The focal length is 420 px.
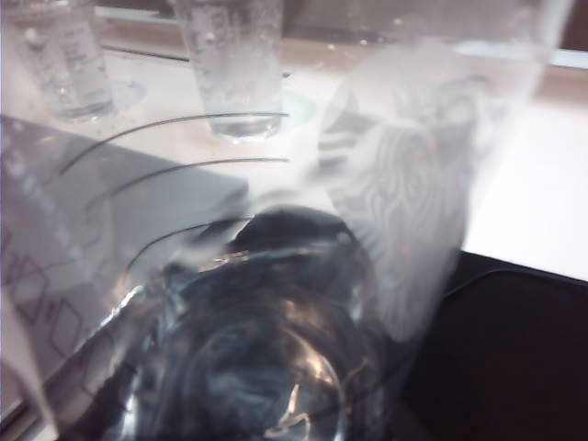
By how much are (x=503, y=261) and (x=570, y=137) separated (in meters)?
0.183

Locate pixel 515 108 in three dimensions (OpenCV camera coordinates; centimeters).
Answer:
(20.2, -10.3, 39.1)

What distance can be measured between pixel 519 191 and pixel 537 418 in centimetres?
16.9

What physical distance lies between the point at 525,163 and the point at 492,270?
13.2 cm

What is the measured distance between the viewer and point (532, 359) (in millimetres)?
179

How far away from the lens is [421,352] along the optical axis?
0.185m

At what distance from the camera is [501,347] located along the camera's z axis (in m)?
0.185

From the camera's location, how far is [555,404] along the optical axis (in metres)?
0.163

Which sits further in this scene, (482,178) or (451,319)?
(482,178)

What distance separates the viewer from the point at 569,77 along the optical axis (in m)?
0.447

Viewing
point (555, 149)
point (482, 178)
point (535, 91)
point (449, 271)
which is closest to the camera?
point (449, 271)

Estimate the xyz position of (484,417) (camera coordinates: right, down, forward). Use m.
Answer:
(0.071, 0.076, 0.161)

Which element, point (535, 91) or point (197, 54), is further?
point (535, 91)

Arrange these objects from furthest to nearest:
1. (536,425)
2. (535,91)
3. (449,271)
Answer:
1. (535,91)
2. (449,271)
3. (536,425)

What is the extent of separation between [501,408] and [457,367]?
0.071ft

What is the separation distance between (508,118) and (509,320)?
240mm

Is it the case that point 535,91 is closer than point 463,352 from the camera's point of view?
No

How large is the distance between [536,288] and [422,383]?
86 mm

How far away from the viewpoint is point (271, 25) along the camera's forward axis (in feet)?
1.030

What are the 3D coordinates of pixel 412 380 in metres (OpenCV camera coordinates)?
(0.047, 0.067, 0.174)

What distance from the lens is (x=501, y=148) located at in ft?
1.098

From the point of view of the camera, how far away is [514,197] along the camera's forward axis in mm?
281

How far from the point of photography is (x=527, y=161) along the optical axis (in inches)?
12.50
